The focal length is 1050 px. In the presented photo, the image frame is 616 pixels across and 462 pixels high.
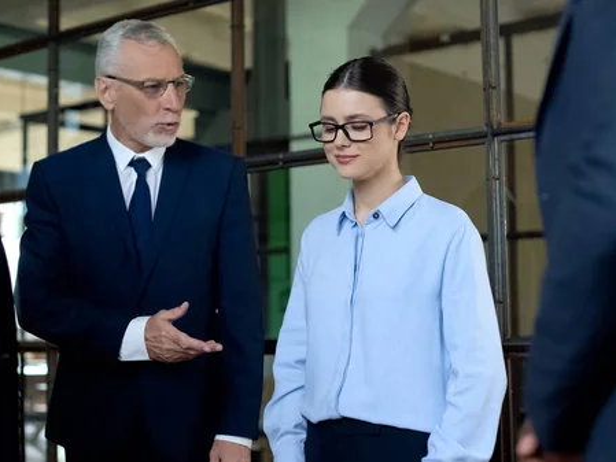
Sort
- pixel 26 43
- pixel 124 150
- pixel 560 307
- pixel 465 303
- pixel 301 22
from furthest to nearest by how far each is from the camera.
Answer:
pixel 26 43 > pixel 301 22 > pixel 124 150 > pixel 465 303 > pixel 560 307

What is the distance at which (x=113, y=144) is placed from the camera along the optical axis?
244 cm

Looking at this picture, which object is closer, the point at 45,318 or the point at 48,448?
the point at 45,318

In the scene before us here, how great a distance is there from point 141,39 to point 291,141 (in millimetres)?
1044

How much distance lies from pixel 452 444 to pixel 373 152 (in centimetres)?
63

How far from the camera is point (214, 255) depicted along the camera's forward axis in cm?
240

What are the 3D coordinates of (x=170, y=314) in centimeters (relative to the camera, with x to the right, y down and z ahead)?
(-28, 17, 218)

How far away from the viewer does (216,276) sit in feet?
7.91

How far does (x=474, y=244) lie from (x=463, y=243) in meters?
0.02

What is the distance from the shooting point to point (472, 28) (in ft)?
9.45

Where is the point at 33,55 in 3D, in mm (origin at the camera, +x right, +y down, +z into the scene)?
(-1122, -718, 4280)

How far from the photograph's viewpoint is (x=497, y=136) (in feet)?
9.13

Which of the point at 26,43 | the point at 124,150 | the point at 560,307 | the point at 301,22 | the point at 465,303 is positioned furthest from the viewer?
the point at 26,43

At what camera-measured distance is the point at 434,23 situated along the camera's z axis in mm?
3222

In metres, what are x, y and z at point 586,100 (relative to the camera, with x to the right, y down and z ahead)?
(0.29, -0.14, 1.12)

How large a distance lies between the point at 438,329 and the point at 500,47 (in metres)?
1.01

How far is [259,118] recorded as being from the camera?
3631 mm

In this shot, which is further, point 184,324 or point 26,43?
point 26,43

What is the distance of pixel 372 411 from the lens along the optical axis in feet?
6.80

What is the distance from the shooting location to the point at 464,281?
2.08m

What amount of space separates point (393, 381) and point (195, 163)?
27.9 inches

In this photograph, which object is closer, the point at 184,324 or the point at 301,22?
the point at 184,324

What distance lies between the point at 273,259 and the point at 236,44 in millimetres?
1212
